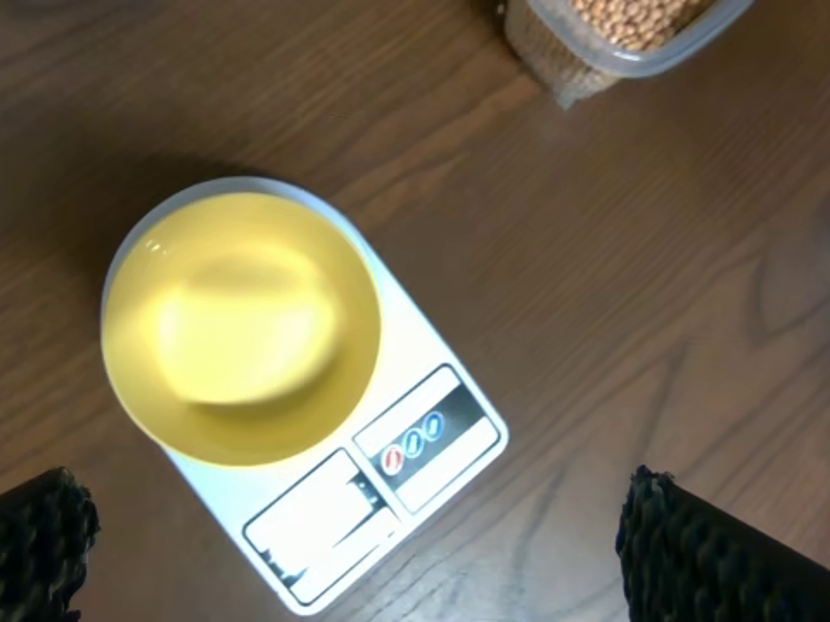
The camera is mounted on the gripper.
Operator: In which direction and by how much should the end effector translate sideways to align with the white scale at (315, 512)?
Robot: Left: 2.5 cm
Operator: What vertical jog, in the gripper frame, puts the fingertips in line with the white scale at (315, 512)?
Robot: Down: 15.3 cm
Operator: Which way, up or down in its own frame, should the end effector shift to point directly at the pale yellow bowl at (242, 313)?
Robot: Down
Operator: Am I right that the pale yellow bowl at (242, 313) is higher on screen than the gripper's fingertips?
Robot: Yes
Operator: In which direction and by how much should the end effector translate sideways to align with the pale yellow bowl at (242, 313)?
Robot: Left: 6.1 cm
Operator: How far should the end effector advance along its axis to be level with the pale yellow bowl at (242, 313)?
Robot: ~18.4 cm
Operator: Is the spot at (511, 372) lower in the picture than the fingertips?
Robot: No
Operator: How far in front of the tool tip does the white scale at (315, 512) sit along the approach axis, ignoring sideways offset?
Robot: ~14.8 cm
